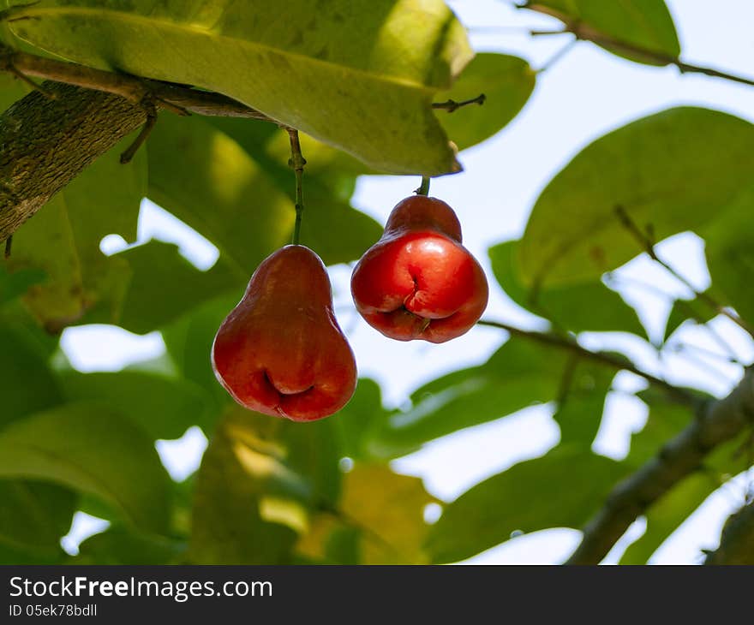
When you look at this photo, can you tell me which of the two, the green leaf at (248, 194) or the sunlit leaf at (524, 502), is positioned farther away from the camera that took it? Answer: The sunlit leaf
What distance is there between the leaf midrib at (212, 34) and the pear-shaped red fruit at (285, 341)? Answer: 96 mm
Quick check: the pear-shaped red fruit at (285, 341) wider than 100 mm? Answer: No
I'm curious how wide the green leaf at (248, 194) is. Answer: 56 mm
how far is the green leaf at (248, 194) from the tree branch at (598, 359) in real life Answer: 178 mm
